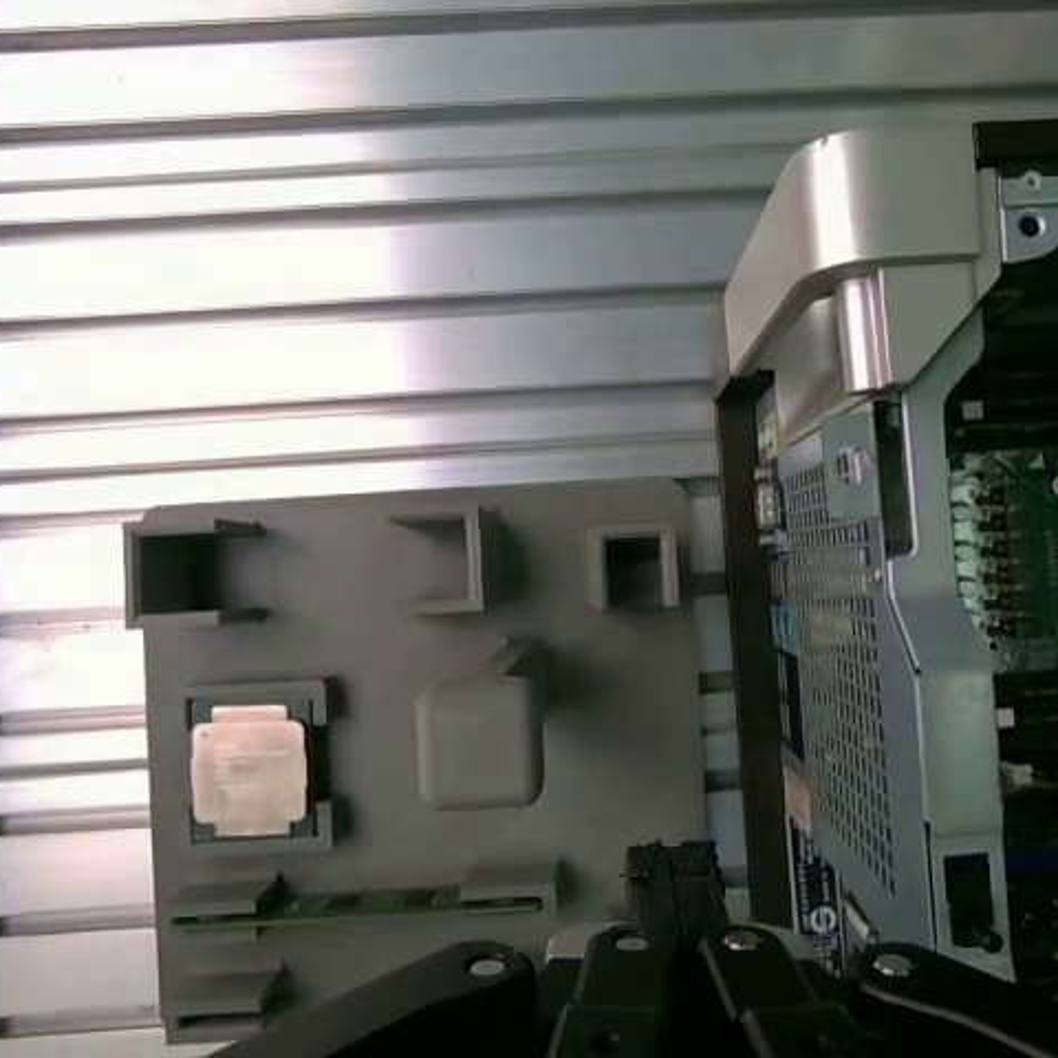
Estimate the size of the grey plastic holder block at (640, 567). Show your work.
Actual size ≈ 3.2 cm
Endpoints: (587, 567), (677, 567)
Size in the image = 677 − 587 = 90 px
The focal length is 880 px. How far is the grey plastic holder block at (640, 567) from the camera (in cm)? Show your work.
Distance = focal length × actual size / size in the image = 880 × 3.2 / 90 = 31.3 cm
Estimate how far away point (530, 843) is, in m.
0.345
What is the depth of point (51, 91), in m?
0.356
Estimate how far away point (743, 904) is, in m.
0.345
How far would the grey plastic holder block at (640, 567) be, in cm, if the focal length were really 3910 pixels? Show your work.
Distance = focal length × actual size / size in the image = 3910 × 3.2 / 90 = 139.0 cm
